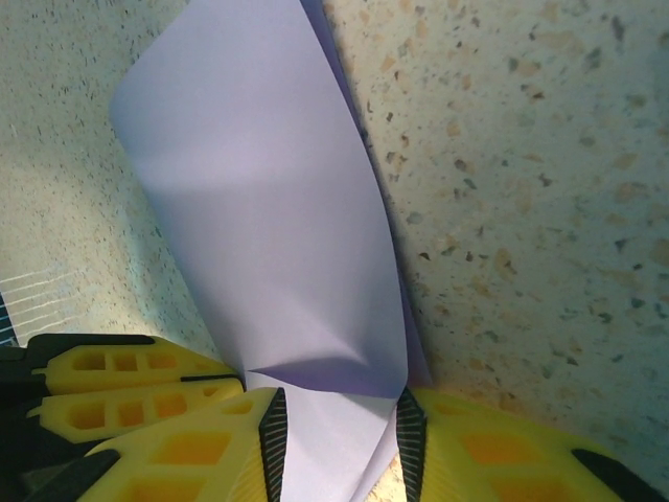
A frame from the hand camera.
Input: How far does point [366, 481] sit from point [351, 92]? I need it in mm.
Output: about 107 mm
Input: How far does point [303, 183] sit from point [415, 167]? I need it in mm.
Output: about 32 mm
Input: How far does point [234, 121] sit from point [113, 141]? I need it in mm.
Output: about 89 mm
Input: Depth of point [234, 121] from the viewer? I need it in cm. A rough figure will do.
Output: about 11 cm
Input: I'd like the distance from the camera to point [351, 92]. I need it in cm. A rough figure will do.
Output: about 9 cm
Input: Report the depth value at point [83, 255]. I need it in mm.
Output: about 250 mm
